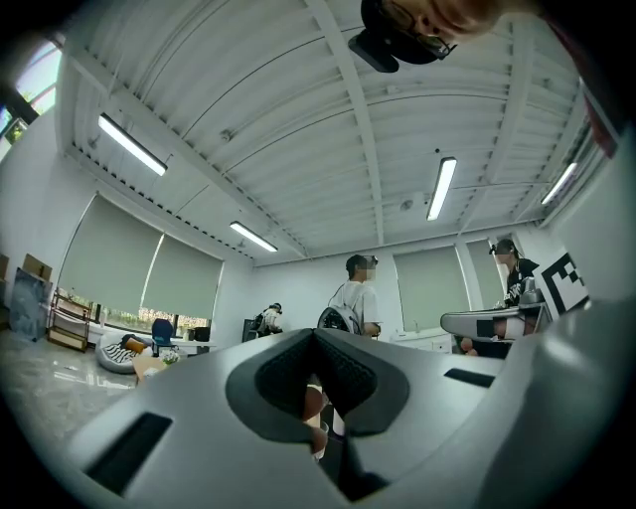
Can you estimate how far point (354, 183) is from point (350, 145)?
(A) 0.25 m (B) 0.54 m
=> B
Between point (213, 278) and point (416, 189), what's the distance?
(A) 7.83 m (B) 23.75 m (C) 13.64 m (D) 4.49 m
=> D
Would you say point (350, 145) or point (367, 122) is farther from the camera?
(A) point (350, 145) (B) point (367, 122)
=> A
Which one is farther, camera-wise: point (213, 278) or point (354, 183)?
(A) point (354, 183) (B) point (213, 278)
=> B
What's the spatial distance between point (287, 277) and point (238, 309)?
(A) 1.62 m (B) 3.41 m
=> A
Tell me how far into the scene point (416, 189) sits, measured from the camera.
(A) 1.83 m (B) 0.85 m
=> A
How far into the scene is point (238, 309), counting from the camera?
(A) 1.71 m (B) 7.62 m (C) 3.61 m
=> C
